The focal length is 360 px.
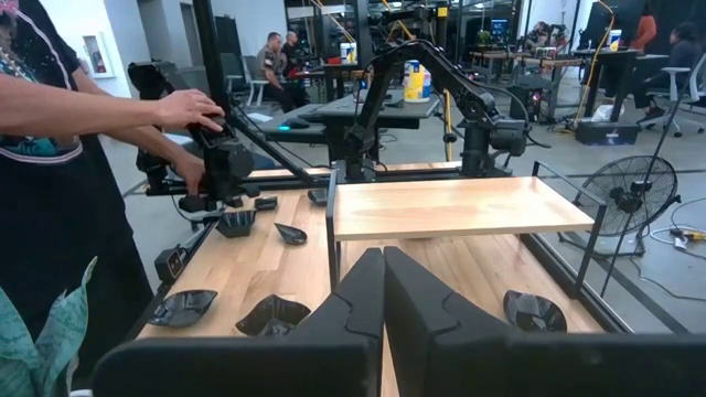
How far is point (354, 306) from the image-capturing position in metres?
0.07

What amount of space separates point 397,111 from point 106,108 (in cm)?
98.9

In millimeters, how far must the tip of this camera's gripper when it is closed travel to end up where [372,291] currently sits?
35

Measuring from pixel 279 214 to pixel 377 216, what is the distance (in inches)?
16.38

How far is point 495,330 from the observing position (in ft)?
0.20

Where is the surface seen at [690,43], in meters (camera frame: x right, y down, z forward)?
(3.298, -1.533, 3.477)

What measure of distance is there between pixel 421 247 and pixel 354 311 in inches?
27.90

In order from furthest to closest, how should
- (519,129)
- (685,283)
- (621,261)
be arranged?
(621,261) > (685,283) > (519,129)

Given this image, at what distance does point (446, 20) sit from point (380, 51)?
817 mm

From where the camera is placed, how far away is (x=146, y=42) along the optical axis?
5251mm

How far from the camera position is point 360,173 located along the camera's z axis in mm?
1034

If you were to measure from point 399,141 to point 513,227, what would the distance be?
3386 mm

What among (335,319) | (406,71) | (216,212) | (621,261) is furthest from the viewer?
(621,261)

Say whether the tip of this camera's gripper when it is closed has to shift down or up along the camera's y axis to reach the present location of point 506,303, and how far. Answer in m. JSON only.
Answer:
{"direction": "down", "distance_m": 0.149}

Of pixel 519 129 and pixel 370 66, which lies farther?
pixel 370 66

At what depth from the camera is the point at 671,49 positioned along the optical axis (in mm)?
3558

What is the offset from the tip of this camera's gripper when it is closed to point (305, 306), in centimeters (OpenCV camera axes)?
(-8.5, 15.0, 46.7)

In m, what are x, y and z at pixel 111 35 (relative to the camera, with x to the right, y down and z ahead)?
(-3.214, -2.213, 4.768)

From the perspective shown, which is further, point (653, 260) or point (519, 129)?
point (653, 260)

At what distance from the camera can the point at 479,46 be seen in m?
5.16

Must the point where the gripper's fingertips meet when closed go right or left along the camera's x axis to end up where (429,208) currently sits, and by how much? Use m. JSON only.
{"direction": "right", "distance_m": 0.118}

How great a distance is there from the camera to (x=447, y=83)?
816 mm

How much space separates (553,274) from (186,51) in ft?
19.93

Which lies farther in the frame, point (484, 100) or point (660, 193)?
point (660, 193)

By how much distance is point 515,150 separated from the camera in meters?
0.77

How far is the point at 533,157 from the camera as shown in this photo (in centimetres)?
352.9

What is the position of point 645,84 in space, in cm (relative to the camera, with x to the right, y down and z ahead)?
(314.0, -124.3, 379.3)
